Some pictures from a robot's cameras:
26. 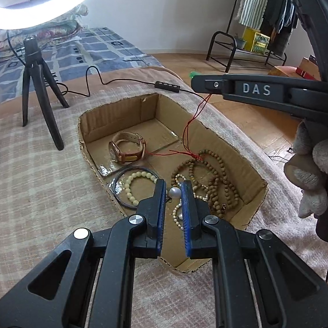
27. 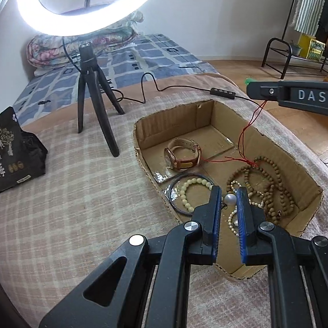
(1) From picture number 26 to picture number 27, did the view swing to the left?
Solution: Yes.
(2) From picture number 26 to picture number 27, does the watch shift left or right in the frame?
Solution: Right.
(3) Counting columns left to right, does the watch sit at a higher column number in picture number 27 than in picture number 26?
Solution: Yes.
